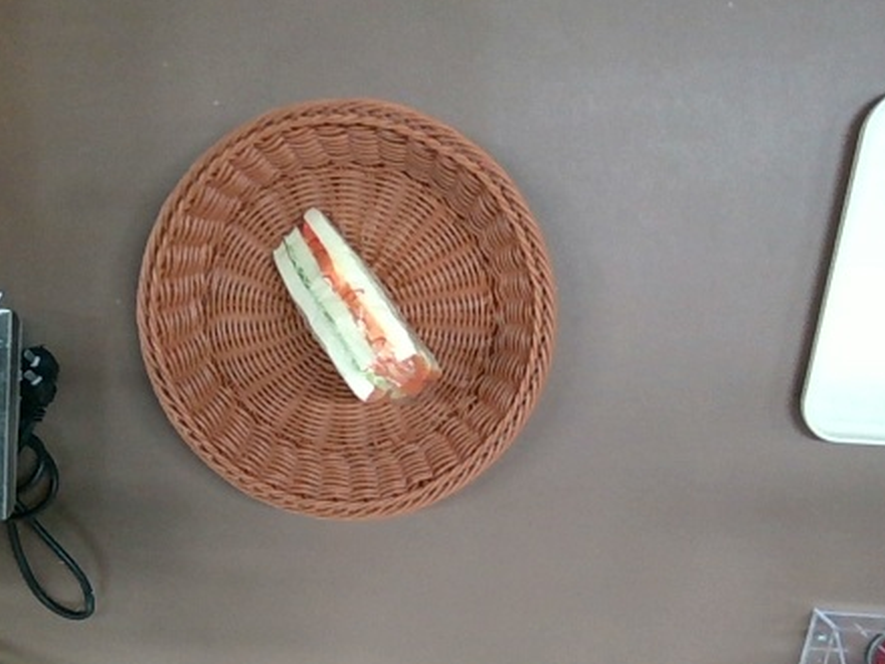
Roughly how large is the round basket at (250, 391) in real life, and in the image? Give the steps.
True size ≈ 29.0 cm
Edges: (345, 101), (345, 518)
Apparent size = 518 - 101 = 417 px
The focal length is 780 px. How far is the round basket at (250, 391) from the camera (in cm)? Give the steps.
Depth = focal length × true size / apparent size = 780 × 29.0 / 417 = 54.2 cm
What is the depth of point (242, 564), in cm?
65.2
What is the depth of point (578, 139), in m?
0.57
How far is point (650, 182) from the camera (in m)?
0.58
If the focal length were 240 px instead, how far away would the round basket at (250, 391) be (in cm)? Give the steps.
Depth = focal length × true size / apparent size = 240 × 29.0 / 417 = 16.7 cm
